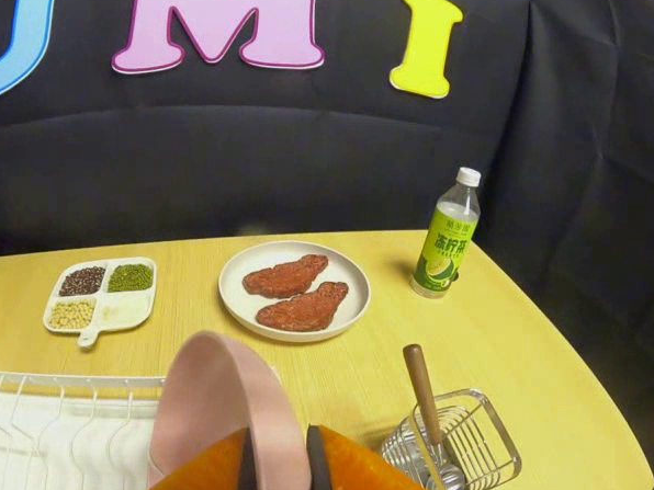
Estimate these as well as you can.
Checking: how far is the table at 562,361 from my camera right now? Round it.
About 41 cm.

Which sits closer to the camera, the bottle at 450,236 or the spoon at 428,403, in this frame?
The spoon.

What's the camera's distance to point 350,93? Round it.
About 58 cm.

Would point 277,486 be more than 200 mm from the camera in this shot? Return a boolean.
False

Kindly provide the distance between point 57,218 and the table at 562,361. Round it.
About 85 cm.

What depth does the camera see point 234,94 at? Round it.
About 51 cm.

